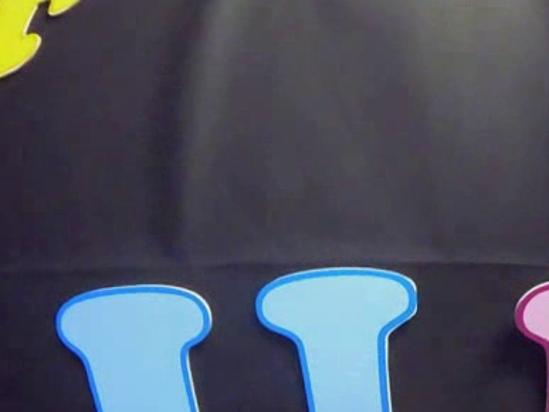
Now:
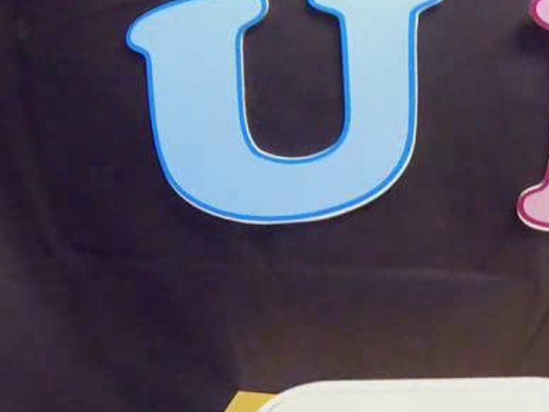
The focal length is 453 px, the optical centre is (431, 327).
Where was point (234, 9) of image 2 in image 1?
[172, 318]
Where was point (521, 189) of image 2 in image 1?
out of view
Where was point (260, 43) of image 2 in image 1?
[208, 364]
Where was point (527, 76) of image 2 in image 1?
[510, 391]
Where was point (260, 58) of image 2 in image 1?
[211, 383]
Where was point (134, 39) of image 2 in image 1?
[66, 331]
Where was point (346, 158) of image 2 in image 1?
out of view
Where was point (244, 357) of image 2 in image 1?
out of view
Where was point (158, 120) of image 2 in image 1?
out of view
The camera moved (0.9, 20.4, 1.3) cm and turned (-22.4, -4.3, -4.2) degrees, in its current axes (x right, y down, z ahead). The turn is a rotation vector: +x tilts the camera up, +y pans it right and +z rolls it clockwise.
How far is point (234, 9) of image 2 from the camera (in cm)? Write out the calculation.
Same point in image 1: (172, 318)
Lens distortion: too large to triangulate
Depth ≈ 31.7 cm
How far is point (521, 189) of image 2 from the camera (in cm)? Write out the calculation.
Same point in image 1: out of view, so can't triangulate
Depth ≈ 44.9 cm
